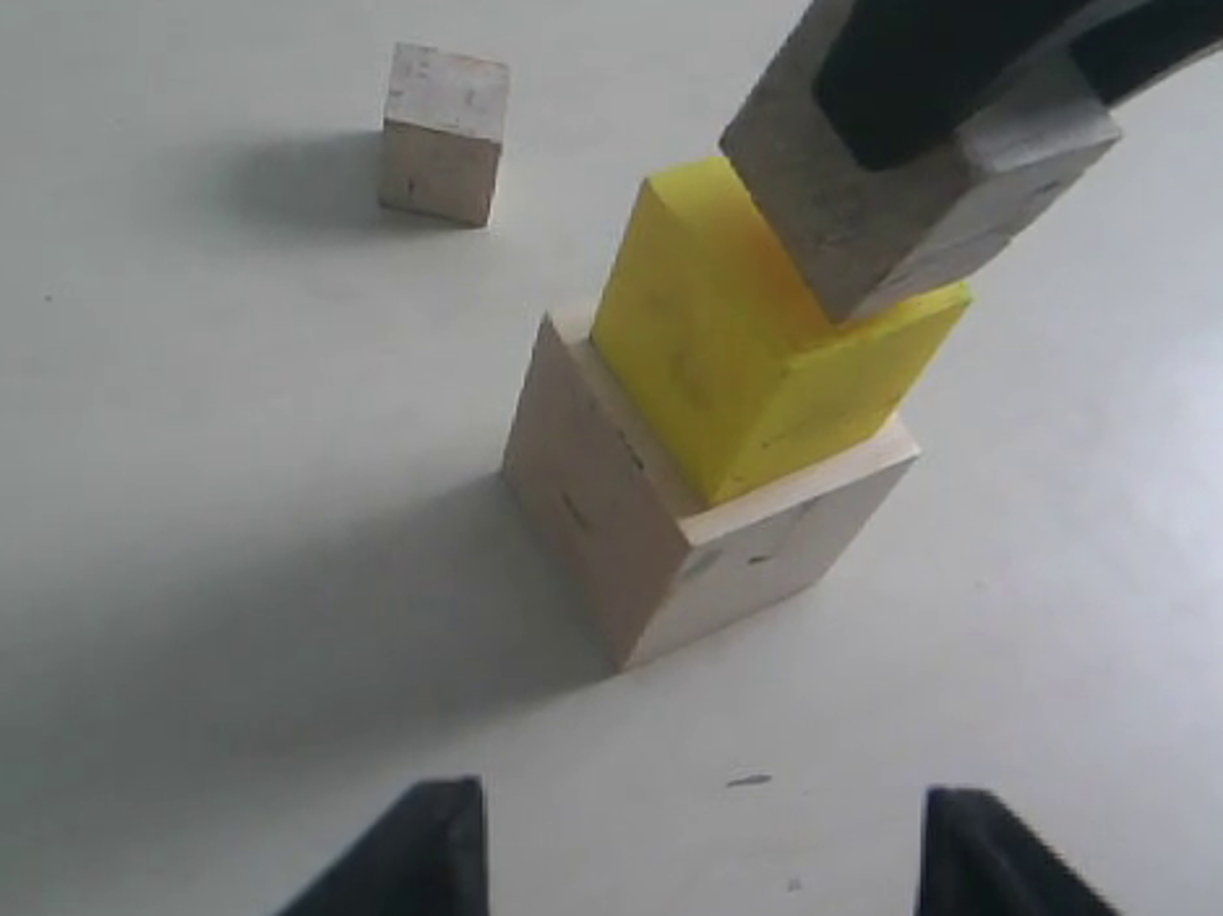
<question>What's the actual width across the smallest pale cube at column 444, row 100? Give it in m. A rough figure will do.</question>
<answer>0.04</answer>
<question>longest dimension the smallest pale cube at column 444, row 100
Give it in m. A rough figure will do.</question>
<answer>0.05</answer>
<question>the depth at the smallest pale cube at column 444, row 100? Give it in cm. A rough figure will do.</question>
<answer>43</answer>
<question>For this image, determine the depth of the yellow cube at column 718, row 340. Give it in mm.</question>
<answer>293</answer>
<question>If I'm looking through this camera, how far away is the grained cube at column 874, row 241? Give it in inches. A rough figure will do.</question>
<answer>10</answer>
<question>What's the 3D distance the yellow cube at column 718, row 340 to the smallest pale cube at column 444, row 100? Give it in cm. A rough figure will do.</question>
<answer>19</answer>
